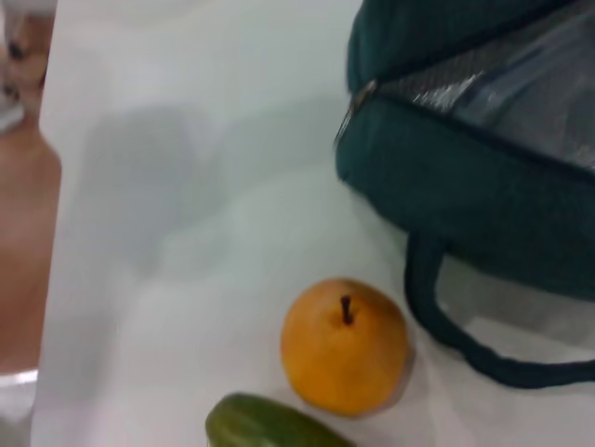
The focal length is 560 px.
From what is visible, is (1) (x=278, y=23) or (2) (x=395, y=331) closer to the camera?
(2) (x=395, y=331)

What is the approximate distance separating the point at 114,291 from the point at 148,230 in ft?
0.16

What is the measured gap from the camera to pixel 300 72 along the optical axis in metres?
0.48

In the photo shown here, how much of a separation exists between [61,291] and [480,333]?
0.27 m

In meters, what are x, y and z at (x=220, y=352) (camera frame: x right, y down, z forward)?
(-0.052, 0.079, 0.351)

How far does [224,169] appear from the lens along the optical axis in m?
0.42

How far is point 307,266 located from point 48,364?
17.5cm

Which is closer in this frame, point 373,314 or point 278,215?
point 373,314

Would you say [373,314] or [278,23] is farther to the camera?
[278,23]

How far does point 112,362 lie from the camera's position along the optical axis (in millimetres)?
353

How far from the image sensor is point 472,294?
14.16 inches

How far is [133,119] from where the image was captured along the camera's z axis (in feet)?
1.49

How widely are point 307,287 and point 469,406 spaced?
121 millimetres

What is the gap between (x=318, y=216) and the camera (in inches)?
15.79

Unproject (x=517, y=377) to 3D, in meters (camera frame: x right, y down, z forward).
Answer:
(0.122, 0.087, 0.326)

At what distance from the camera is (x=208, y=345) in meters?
0.35

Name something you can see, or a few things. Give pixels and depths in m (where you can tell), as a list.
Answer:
- bag [465, 185]
- pear [344, 346]: 0.284 m

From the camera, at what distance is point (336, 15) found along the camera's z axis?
0.52m
